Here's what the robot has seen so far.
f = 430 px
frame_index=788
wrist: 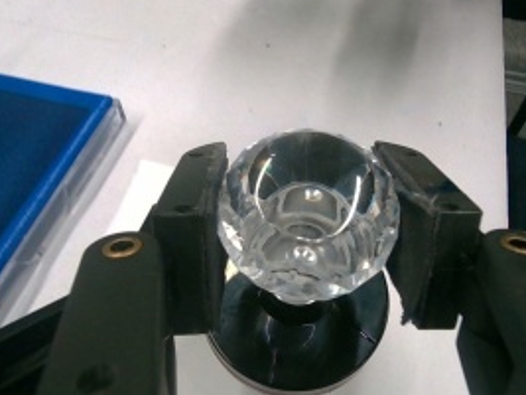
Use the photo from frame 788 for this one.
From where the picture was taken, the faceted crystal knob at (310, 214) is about 9 centimeters away.
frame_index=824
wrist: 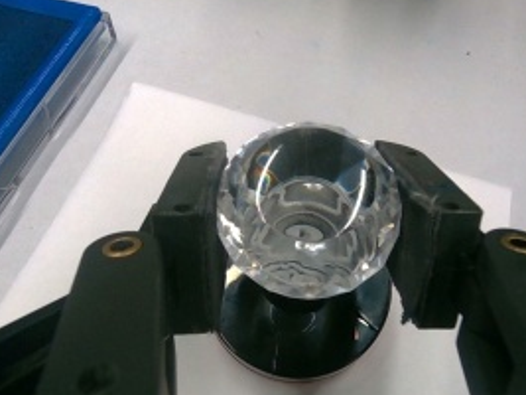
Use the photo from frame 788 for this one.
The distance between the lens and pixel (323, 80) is 23 centimeters.
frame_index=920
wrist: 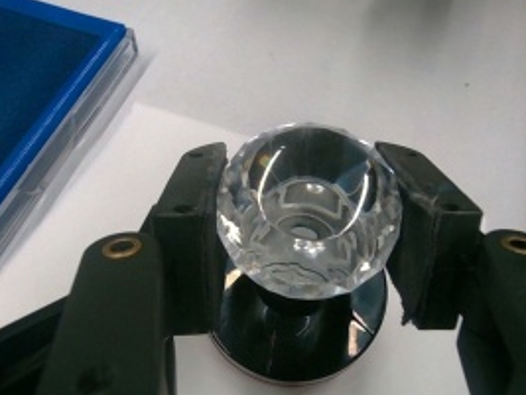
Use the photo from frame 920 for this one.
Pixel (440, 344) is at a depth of 14 centimeters.
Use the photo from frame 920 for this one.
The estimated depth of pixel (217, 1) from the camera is 22 centimeters.
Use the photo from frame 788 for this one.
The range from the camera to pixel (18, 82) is 21 centimeters.
